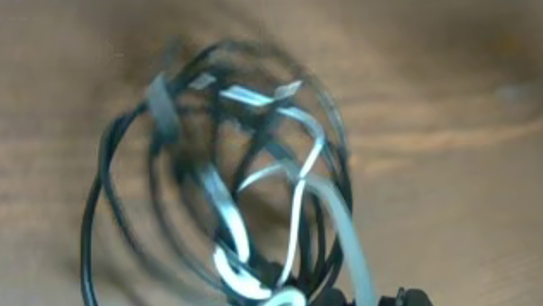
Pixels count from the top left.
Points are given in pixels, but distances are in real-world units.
1. What is the distance between the spot at pixel (481, 107) and the spot at pixel (250, 121), measured point to point?
Straight line: 20.0 centimeters.
2. Say whether the spot at pixel (42, 164) sits closer to the lens than the spot at pixel (471, 148) does.
yes
3. Give the depth of the spot at pixel (43, 263) relative to the camera.
The spot at pixel (43, 263) sits about 34.0 centimeters away.
4. For this image, determine the depth of the spot at pixel (481, 107).
The camera is 44.6 centimeters from the spot at pixel (481, 107).
5. If I'm looking through this camera, how far away is the spot at pixel (250, 121)?
Looks like 38.1 centimeters.
6. How far are the spot at pixel (42, 164) and the spot at pixel (471, 148) from each other?
About 30.3 centimeters, straight-line.
7. What distance is there between the spot at pixel (217, 294) and the spot at pixel (43, 263)?
About 9.8 centimeters.
8. Let me know the depth of the spot at pixel (329, 177).
Maybe 39.6 centimeters.
